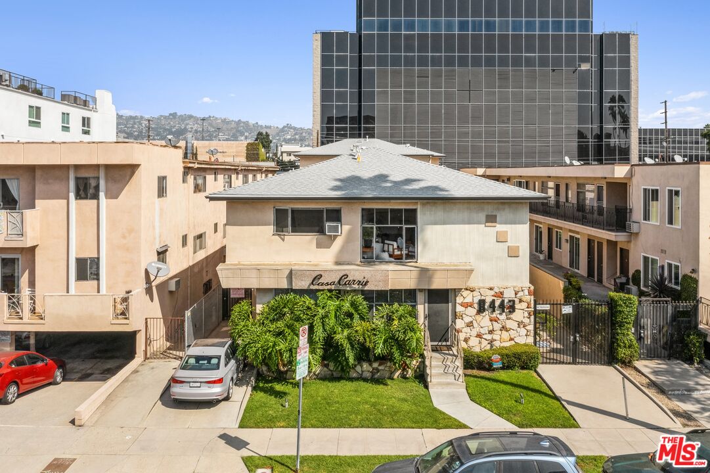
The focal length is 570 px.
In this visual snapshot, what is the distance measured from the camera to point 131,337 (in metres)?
23.6

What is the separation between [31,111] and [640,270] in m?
37.3

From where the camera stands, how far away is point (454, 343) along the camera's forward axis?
753 inches

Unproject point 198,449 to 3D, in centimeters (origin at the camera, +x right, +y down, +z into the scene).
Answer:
(-372, 504, 1346)

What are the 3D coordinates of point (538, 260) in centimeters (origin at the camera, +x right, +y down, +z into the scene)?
(1283, 167, 3962)

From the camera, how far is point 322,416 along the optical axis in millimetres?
15133

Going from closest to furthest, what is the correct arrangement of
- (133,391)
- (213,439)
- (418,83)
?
(213,439), (133,391), (418,83)

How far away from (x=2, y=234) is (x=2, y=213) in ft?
2.30

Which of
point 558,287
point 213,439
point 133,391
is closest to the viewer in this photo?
point 213,439

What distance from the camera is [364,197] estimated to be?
1870 cm

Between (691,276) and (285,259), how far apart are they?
15.2m

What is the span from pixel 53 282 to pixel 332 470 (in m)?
13.3

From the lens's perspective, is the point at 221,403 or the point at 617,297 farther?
the point at 617,297

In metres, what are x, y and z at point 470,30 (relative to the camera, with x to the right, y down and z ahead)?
(12.16, -21.66, 59.75)

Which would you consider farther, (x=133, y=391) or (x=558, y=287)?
(x=558, y=287)

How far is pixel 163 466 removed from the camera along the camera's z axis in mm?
12648

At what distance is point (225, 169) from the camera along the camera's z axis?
31922 millimetres

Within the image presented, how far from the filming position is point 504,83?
59.5m

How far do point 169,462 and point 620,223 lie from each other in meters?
24.0

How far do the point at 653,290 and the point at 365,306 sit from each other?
1239cm

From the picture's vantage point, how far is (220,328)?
1002 inches

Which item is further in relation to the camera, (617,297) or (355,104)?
(355,104)

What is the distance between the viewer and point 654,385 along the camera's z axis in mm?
17219
